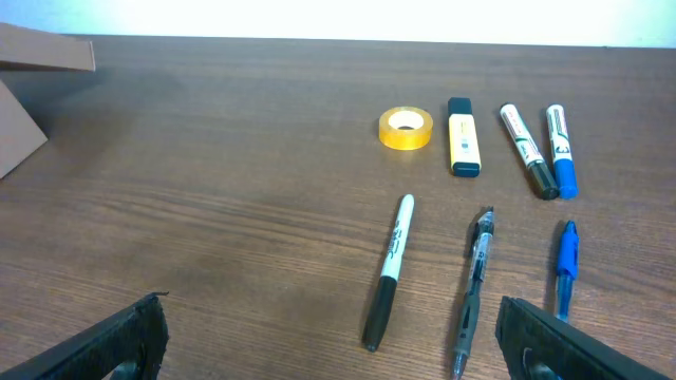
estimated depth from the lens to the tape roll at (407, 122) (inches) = 14.3
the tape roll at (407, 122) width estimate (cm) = 5.2
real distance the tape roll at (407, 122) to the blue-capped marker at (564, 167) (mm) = 150
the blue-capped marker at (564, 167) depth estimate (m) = 0.300
